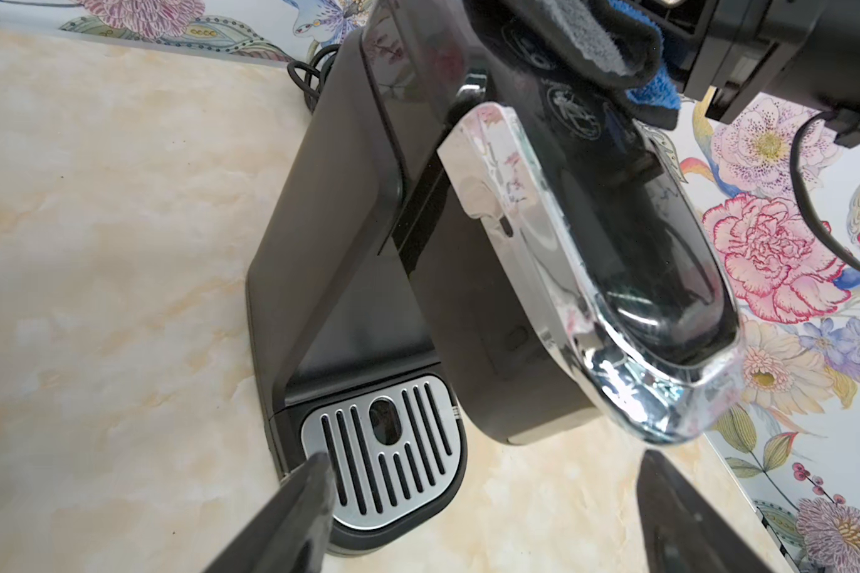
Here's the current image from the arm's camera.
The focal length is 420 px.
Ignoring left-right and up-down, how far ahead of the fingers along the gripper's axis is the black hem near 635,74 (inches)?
approx. 4.0 in
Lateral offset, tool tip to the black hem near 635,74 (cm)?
right: 5.4 cm
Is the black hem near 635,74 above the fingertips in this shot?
yes
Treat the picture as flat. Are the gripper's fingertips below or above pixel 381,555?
above
